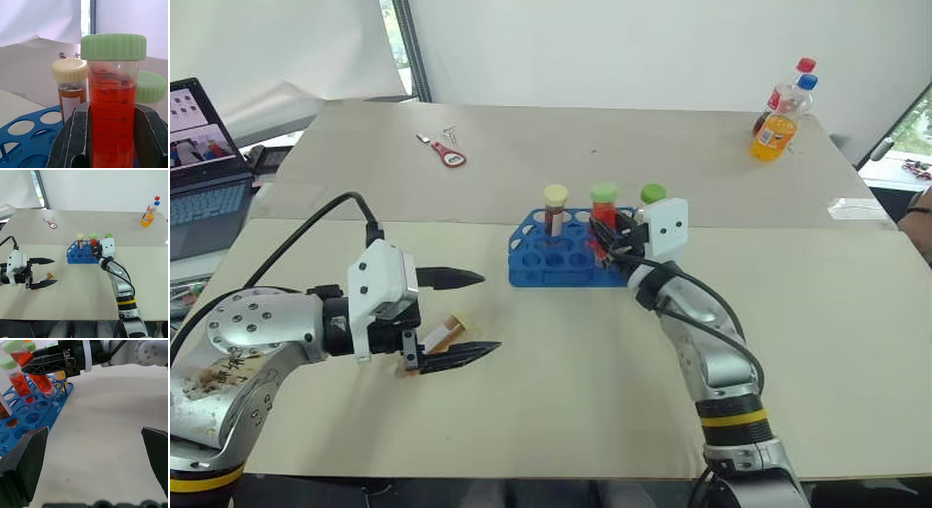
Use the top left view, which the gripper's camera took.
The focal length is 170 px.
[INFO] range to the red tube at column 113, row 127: 8.3 cm
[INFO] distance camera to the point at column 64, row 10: 98.8 cm
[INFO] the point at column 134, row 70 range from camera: 8.0 cm
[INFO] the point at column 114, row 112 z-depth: 8.1 cm
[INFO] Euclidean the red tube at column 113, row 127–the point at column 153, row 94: 5.6 cm
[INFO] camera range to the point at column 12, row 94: 36.0 cm
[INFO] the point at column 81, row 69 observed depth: 16.0 cm
